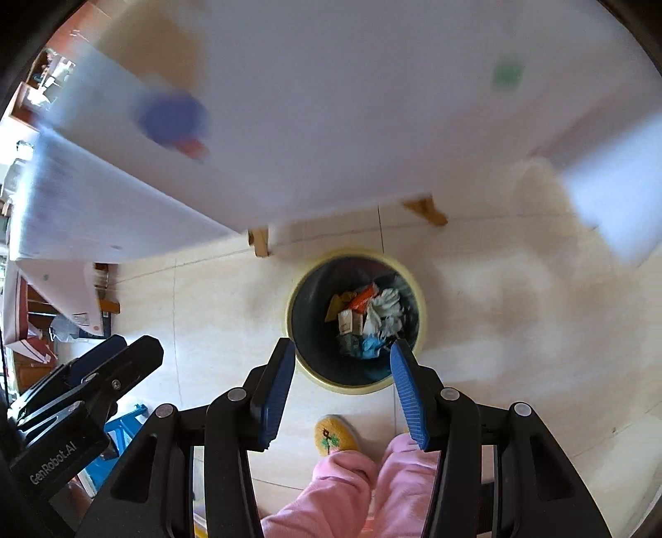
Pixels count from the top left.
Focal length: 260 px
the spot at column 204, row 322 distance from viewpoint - 78.4 centimetres
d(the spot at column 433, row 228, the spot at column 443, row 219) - 4.3 centimetres
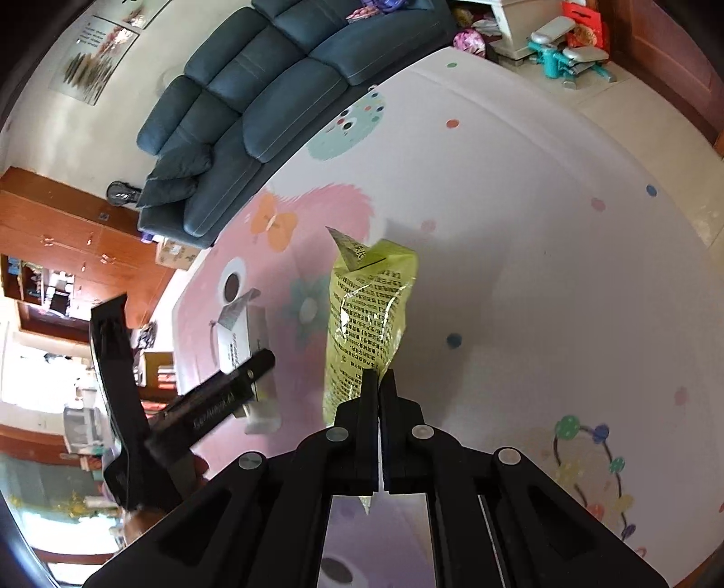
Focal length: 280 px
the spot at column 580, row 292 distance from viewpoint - 13.7 centimetres
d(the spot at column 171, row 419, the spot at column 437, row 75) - 38.4 centimetres
